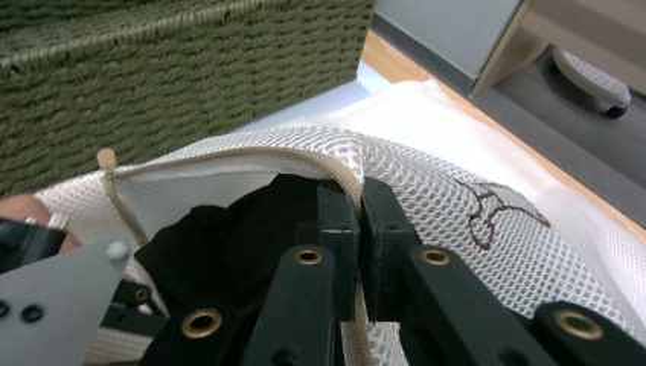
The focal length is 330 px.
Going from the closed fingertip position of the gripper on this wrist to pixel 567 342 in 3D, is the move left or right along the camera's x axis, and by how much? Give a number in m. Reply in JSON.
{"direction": "right", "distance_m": 0.029}

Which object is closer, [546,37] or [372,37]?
[372,37]

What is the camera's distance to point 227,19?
0.788 ft

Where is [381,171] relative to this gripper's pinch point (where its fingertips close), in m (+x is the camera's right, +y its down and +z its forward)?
(0.016, -0.011, 0.026)

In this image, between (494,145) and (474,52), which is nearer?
(494,145)

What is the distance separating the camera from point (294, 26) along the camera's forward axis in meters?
0.286

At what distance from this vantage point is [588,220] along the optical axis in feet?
0.978

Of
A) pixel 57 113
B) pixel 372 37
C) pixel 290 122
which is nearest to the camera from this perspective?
pixel 57 113

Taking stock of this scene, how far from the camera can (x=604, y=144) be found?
134.3 centimetres

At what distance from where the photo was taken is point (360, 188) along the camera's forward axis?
9.9 centimetres

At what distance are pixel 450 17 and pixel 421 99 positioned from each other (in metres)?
1.209

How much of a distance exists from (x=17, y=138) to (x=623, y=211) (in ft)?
5.158

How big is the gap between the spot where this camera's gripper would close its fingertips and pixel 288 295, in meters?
0.057

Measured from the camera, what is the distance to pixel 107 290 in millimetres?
99

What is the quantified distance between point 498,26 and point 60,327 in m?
1.484

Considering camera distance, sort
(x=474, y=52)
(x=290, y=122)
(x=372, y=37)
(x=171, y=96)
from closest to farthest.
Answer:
(x=171, y=96) → (x=290, y=122) → (x=372, y=37) → (x=474, y=52)

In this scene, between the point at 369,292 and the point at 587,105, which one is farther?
the point at 587,105

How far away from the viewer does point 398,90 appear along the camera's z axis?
14.60 inches

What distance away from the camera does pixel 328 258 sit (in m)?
0.070

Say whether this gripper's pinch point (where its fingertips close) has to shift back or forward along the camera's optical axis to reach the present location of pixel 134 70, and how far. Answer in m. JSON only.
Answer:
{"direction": "forward", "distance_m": 0.111}

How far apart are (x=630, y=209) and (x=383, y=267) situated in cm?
152.4

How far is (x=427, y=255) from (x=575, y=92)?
75.25 inches

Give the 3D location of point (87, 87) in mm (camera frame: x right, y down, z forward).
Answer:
(-151, -61, 211)

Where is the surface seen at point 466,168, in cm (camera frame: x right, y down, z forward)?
(14.4, -1.4, 33.0)

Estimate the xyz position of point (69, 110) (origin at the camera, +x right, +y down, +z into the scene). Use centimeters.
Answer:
(-16.5, -4.7, 21.4)

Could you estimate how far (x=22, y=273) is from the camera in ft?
0.284

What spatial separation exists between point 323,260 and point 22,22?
49.0cm
